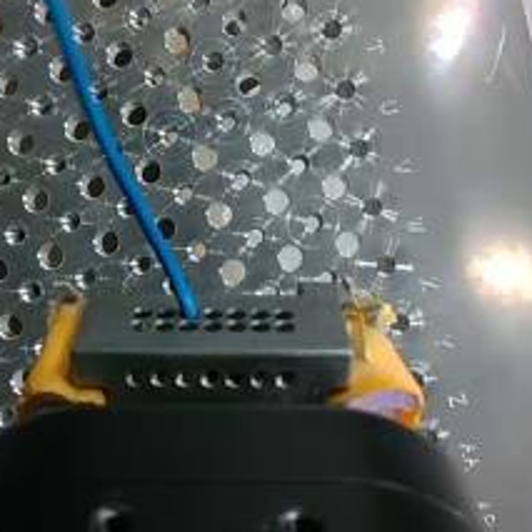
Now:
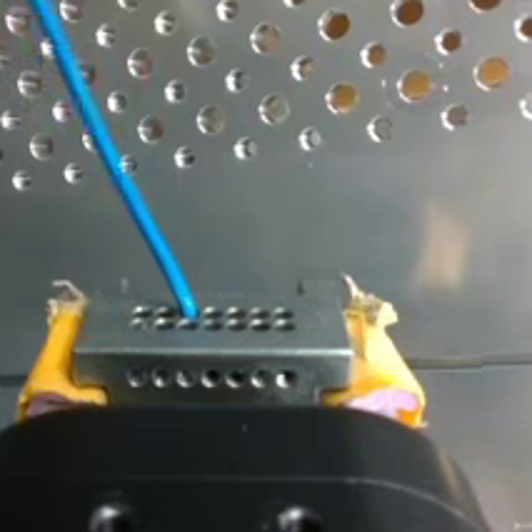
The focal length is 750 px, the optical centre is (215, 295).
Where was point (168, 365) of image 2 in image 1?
moved
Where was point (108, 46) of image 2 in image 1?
out of view
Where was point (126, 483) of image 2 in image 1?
on the gripper
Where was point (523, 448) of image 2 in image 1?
out of view
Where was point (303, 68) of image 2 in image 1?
out of view
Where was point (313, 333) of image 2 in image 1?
moved
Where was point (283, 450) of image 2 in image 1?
on the gripper
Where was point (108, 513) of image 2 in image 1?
on the gripper
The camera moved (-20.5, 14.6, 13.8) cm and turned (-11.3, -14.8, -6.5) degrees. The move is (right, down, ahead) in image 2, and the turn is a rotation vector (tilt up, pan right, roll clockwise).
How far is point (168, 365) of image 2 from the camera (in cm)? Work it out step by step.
In image 1: it moved, so can't triangulate
Depth by eye: about 11.0 cm
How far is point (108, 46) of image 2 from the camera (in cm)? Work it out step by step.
In image 1: out of view, so can't triangulate
Depth by eye: about 23.7 cm
